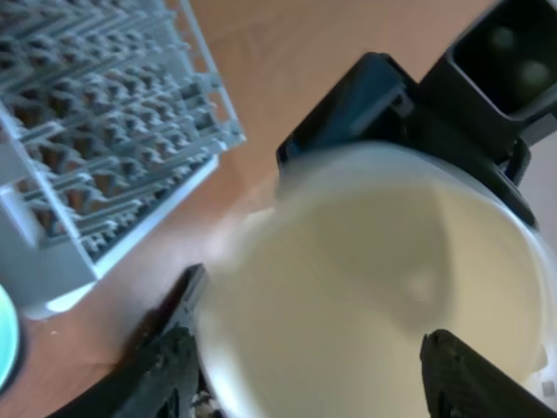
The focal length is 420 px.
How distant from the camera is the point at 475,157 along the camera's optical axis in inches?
6.98

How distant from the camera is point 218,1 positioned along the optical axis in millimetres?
863

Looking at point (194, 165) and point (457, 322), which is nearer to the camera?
point (457, 322)

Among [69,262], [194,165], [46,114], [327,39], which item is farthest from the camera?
[327,39]

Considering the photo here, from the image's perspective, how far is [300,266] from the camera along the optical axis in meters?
0.12

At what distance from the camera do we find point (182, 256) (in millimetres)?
703

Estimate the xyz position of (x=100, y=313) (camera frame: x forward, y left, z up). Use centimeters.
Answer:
(51.4, 21.0, -12.4)

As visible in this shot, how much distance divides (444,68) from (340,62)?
0.73 meters

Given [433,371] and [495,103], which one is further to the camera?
[495,103]

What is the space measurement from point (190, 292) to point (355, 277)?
22.62 inches

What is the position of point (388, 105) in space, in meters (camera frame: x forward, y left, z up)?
(0.173, -0.046, 0.043)

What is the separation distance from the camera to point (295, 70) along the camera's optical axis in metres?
0.89

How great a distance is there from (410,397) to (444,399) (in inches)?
1.61

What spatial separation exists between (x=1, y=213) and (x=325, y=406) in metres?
0.37

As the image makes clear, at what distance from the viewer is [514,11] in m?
0.15

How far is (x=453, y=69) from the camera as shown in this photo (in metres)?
0.17

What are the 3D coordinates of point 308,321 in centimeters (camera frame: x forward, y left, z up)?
(12.2, -0.9, -3.2)

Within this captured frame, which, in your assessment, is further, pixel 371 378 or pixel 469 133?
pixel 469 133

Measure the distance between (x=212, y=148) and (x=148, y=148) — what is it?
17.5cm

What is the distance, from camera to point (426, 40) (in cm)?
81.1

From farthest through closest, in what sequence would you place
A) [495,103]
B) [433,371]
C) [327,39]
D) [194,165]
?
[327,39] → [194,165] → [495,103] → [433,371]

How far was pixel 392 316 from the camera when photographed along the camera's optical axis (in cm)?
12.3

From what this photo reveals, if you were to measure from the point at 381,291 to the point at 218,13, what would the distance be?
0.88m
